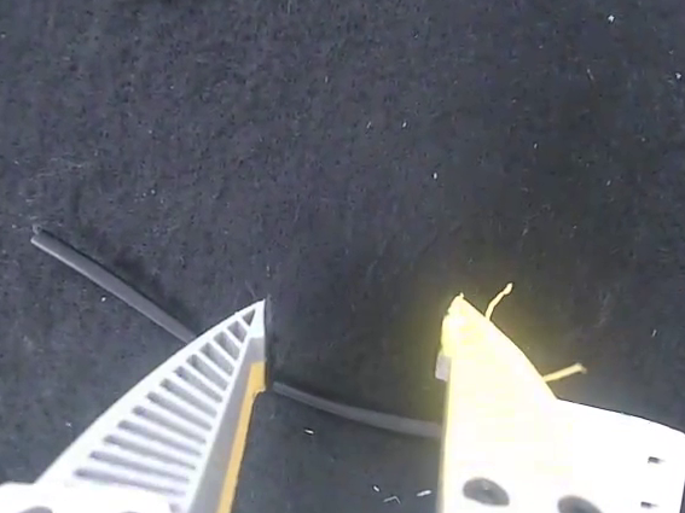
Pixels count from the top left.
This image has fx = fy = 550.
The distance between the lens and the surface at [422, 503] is 0.16 m.
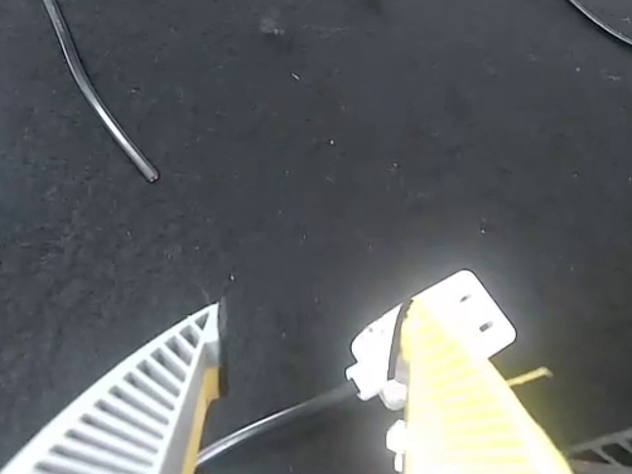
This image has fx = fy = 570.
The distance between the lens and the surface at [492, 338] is 0.19 m.
